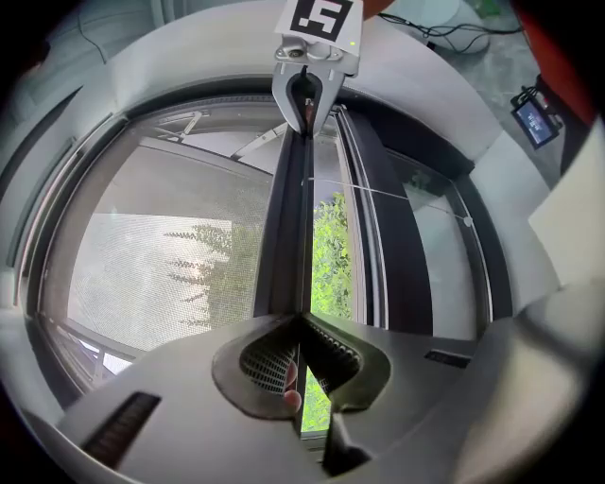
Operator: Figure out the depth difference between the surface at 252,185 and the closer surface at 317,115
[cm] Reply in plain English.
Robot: Approximately 38.9 cm.
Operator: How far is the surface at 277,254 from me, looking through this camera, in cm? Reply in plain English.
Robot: Roughly 12.1 cm.
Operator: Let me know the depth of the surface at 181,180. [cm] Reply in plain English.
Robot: 39.7 cm or so.
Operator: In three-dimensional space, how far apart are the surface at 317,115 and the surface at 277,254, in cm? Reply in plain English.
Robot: The distance is about 19.6 cm.
